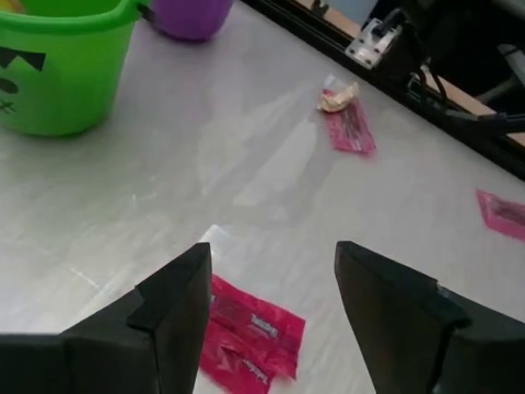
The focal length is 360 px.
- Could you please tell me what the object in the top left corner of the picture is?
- It is a bucket-like container with dark markings on its side.
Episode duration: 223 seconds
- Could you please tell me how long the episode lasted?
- The episode lasted 223 seconds.
- What is the current distance between the fingertips and the glossy red packet at <247, 335>?
- approximately 0.175 metres
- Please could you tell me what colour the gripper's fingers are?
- The gripper's fingers are black.
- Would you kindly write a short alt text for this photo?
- A gripper reaches towards a shiny packet on a pale tabletop, with more packets and two colourful containers nearby.
